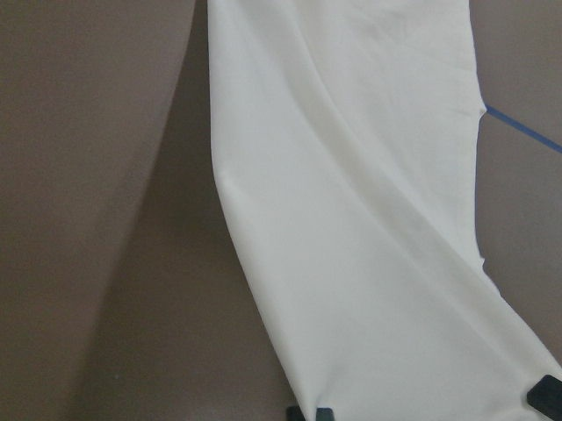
The depth of the surface at <415, 141> is 40.5cm.
In camera coordinates, the surface at <41, 29> has a depth of 25.8cm.
The distance from the camera to the surface at <135, 358> is 26.1cm.
The surface at <96, 26> sits 27.4cm from the camera.
Comparing the surface at <74, 146> and the surface at <463, 235>, the smaller distance from the camera belongs to the surface at <74, 146>.
